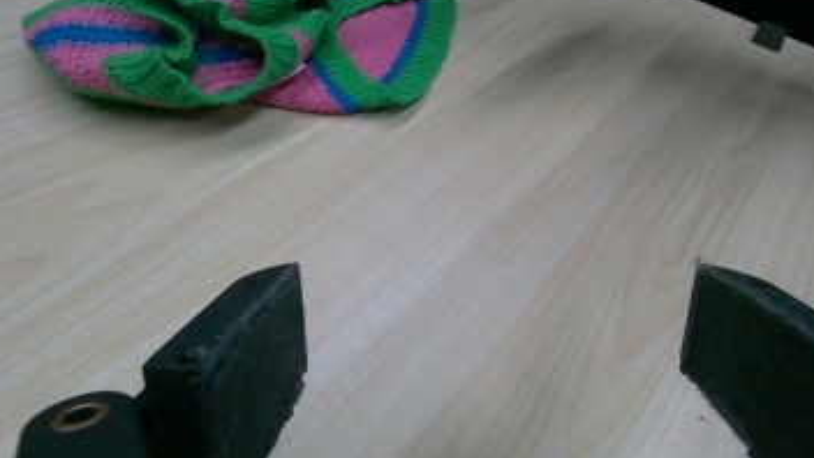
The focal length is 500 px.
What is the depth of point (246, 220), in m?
0.19
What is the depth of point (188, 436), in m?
0.07
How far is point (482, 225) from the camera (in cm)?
20.3
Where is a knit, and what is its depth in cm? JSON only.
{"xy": [248, 42], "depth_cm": 22.4}
